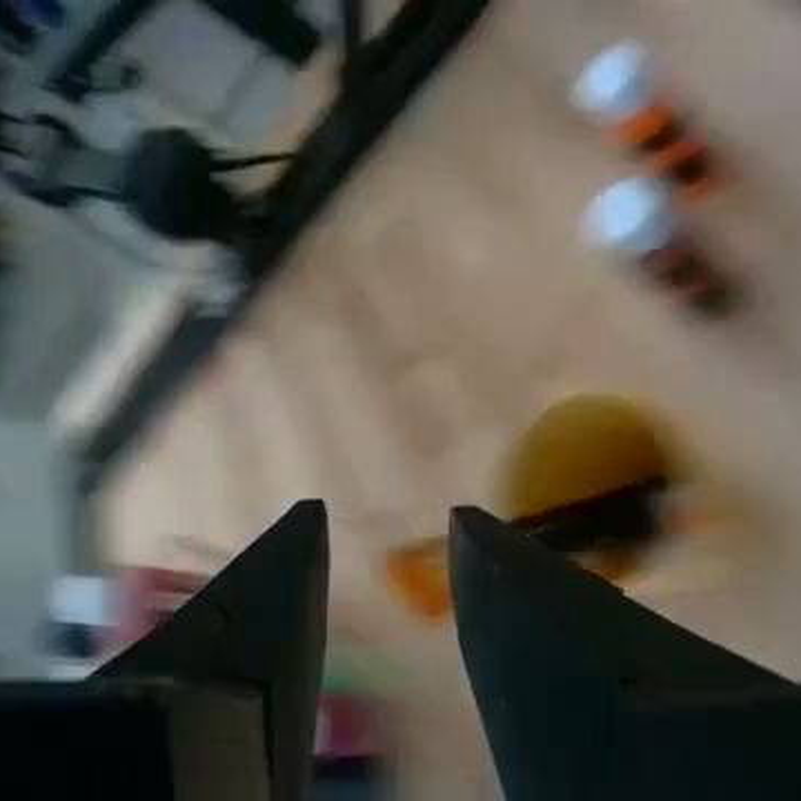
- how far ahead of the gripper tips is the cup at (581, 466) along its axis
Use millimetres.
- 191 mm along the approach axis.
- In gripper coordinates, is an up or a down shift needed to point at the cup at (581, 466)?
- The gripper should go down.
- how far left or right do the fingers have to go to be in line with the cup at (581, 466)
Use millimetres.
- 103 mm right, more or less.
